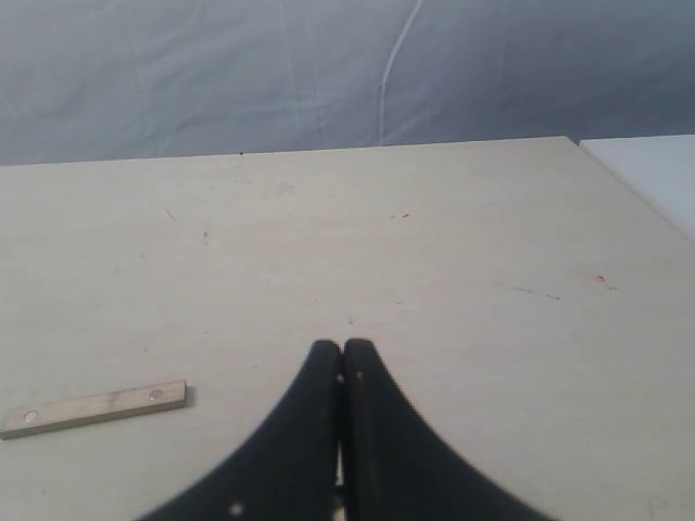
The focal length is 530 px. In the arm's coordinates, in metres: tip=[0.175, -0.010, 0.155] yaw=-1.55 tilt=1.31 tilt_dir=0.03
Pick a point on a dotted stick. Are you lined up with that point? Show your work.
Dotted stick: at (93, 407)
Spot straight below the gripper: below the image
Error right in the image ≈ -0.160 m
Error up in the image ≈ 0.136 m
Image right, in the arm's axes = (cos(yaw), sin(yaw)) = (cos(-1.55), sin(-1.55)) = (0.021, -1.000)
Image up, in the arm's axes = (-sin(yaw), cos(yaw)) = (1.000, 0.021)
Move = error right × image right + error up × image up = -0.160 × (0.021, -1.000) + 0.136 × (1.000, 0.021) = (0.133, 0.163) m
Goal = tip + move = (0.175, -0.010) + (0.133, 0.163) = (0.308, 0.153) m
Length of the move = √(0.133² + 0.163²) = 0.210 m
Lined up (within 0.02 m)? 0.210 ≥ 0.02, so no
